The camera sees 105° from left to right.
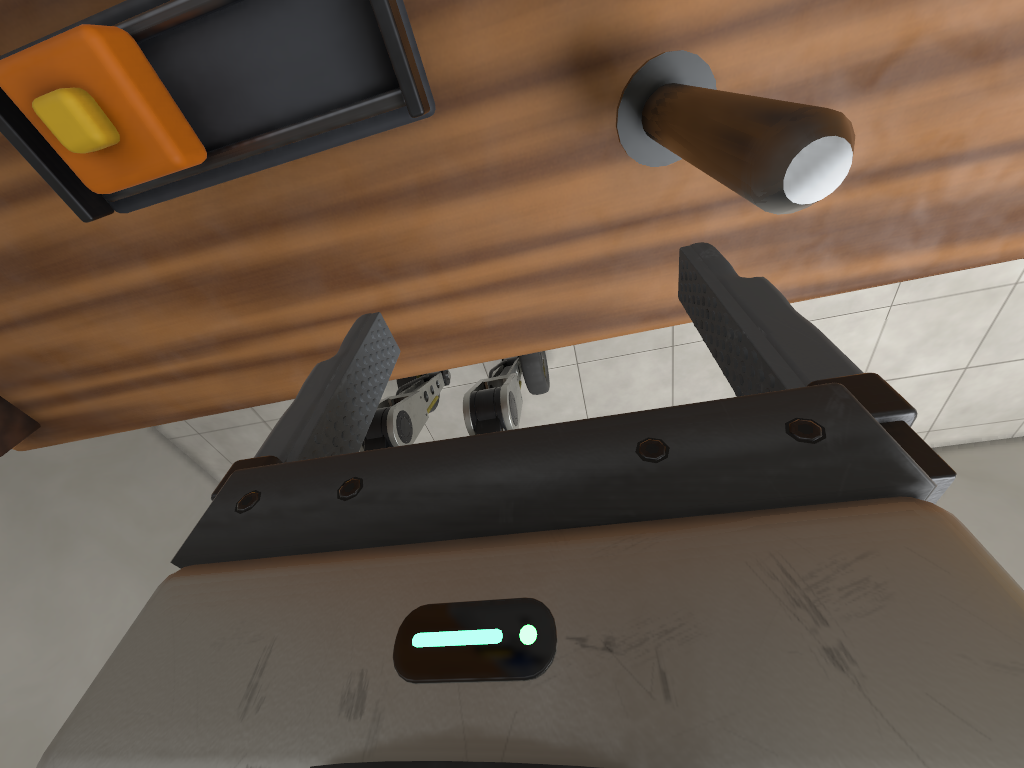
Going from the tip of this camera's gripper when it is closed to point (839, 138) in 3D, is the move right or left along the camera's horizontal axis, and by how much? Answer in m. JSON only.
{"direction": "right", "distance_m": 0.076}

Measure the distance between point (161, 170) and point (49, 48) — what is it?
0.051 m

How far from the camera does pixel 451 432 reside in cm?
151.2

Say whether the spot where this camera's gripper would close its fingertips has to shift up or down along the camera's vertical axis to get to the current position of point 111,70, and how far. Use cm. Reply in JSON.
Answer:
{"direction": "up", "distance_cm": 10.6}

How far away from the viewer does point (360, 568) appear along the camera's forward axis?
55 millimetres

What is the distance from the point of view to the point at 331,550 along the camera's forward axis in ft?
0.198

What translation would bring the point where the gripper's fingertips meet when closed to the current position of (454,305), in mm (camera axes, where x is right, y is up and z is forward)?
(-54, 37, 185)

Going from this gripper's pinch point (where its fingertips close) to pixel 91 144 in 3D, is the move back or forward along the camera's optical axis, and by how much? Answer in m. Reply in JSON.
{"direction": "forward", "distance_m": 0.029}

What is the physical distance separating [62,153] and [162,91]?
5.8 cm

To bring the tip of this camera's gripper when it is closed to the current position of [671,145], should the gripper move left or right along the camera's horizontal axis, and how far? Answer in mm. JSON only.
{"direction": "right", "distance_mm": 66}

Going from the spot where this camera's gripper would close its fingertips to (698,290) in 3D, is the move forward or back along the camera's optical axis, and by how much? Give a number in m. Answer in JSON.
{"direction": "back", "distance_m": 0.031}

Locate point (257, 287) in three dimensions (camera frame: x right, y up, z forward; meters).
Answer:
(-0.213, 0.081, 0.329)

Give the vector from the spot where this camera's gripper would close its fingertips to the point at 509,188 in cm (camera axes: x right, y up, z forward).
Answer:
(-0.7, 10.7, 12.5)

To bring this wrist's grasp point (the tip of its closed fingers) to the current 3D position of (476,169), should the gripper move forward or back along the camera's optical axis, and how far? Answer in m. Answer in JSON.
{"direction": "forward", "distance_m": 0.118}

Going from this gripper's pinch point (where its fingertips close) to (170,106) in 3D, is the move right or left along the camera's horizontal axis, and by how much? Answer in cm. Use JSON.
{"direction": "left", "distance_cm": 17.1}

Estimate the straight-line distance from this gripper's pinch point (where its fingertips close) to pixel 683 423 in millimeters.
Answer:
98

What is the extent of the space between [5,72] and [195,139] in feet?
0.218

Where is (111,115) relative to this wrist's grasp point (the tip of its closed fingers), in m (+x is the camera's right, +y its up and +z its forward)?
(-0.189, 0.093, 0.030)

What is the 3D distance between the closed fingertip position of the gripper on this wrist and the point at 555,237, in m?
0.169

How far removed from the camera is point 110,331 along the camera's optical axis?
362mm
